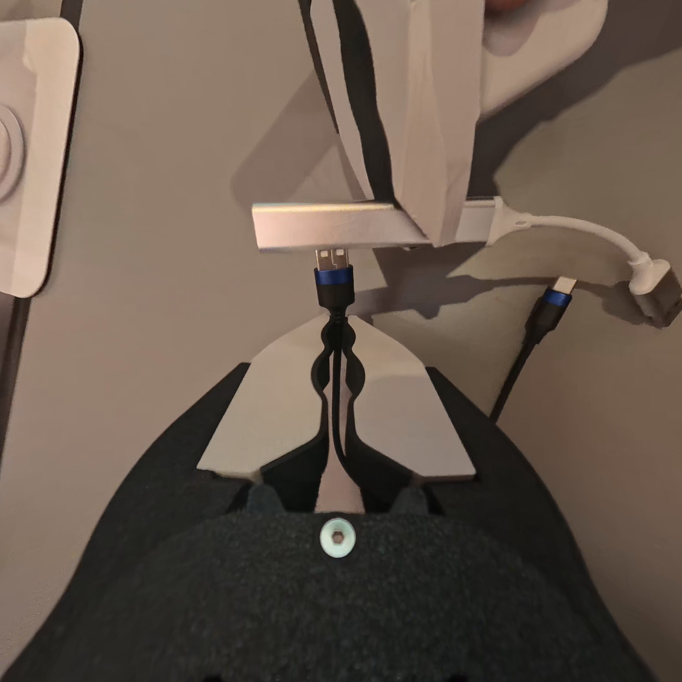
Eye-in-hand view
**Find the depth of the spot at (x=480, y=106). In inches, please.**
2.9 in.

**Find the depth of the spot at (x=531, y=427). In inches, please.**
5.9 in.

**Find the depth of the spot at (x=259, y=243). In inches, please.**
4.0 in.

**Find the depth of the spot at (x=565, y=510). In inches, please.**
5.7 in.

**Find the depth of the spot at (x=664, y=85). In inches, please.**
5.2 in.

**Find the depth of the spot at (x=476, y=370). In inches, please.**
6.2 in.

